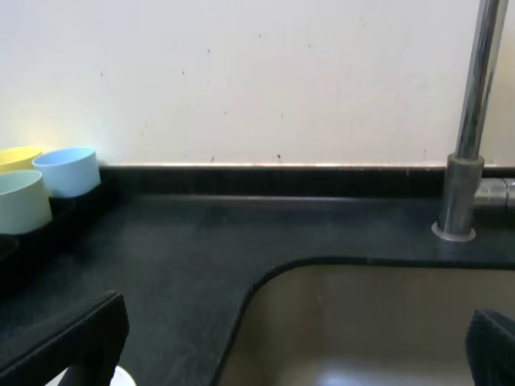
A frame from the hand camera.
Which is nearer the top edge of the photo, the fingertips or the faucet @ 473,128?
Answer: The faucet @ 473,128
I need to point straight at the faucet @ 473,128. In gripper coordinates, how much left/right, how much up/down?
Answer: 17.7 centimeters to the right / 3.3 centimeters down
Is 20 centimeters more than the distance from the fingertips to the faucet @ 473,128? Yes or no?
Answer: No
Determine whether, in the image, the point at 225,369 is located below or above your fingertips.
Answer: Below
